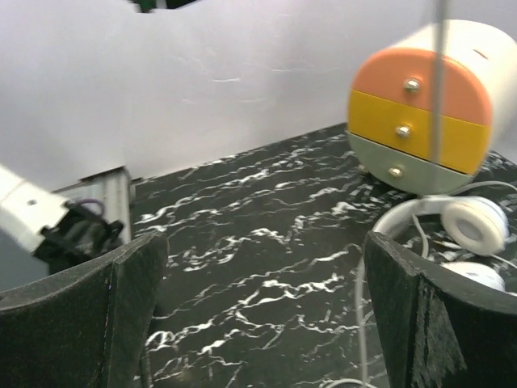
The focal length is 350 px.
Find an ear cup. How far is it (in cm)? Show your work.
Pixel: (472, 217)
Opposite edges: (463, 247), (487, 200)
Apparent size = sqrt((487 - 463)^2 + (247 - 200)^2) = 53 px
Actual size: about 7.9 cm
Depth = focal length * actual size / apparent size = 350 * 7.9 / 53 = 52.2 cm
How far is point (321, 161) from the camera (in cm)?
73.2
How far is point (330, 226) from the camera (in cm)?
59.1
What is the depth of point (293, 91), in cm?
80.6
